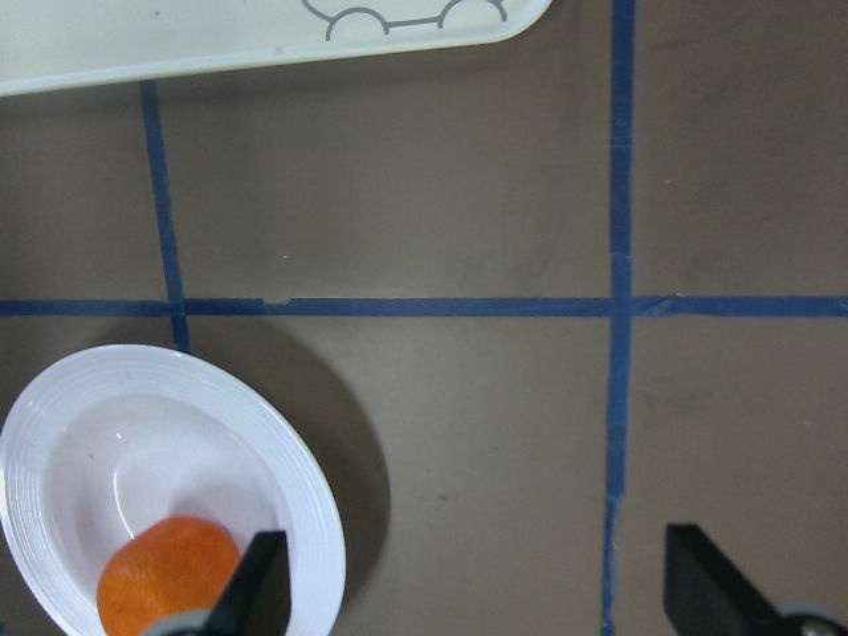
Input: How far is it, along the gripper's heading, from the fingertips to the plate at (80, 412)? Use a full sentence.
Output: In the gripper's forward direction, the gap from the tips to the plate at (80, 412) measures 19.0cm.
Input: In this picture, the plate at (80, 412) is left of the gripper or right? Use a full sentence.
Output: From the hand's current position, the plate at (80, 412) is to the left.
